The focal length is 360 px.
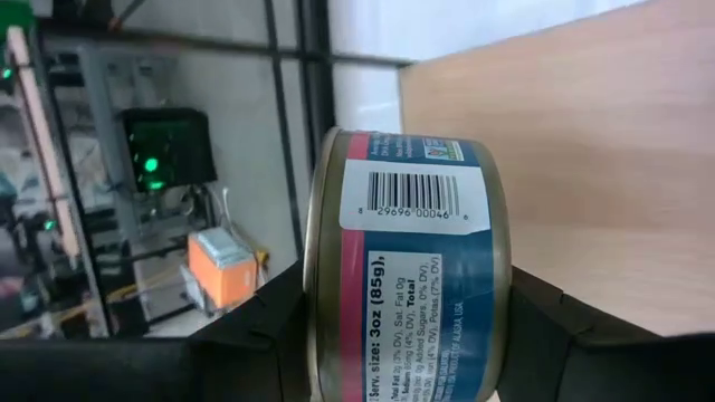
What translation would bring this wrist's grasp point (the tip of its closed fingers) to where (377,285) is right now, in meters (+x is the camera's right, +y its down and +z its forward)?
(-0.007, -0.002, -0.034)

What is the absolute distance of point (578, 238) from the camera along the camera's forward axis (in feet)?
0.460

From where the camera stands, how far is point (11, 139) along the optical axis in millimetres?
2193

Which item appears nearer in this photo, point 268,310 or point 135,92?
point 268,310

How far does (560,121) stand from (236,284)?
7.490 ft

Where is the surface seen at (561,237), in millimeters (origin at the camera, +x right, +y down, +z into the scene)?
(80, 13, 144)

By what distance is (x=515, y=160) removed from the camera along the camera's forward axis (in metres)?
0.150

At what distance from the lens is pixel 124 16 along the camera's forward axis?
10.377 ft

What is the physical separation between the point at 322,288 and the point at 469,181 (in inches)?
1.69

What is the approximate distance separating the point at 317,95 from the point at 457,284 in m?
0.225

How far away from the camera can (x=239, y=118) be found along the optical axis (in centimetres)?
205.4

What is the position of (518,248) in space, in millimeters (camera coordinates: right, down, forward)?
(69, 19, 157)

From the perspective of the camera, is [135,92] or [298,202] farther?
[135,92]

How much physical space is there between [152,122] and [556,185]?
2442 millimetres

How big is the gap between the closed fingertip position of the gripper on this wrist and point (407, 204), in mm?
34

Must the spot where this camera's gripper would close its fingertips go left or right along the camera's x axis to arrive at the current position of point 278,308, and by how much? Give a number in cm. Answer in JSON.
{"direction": "left", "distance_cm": 2.6}

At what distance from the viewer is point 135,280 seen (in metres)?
2.641

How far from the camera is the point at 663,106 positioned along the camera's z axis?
115mm

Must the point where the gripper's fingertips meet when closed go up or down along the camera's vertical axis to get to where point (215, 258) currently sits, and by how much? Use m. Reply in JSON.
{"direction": "down", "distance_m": 0.301}

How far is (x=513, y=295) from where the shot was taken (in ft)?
0.248

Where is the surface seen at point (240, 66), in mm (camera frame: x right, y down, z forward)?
(-653, -749, 1954)

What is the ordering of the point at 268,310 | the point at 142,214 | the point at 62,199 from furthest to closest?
the point at 142,214, the point at 62,199, the point at 268,310

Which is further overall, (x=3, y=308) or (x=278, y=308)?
(x=3, y=308)

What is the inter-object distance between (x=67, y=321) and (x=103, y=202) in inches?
29.48

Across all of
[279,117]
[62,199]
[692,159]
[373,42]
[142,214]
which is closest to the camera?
[692,159]

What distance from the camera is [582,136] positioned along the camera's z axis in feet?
0.433

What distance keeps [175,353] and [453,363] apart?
0.061 metres
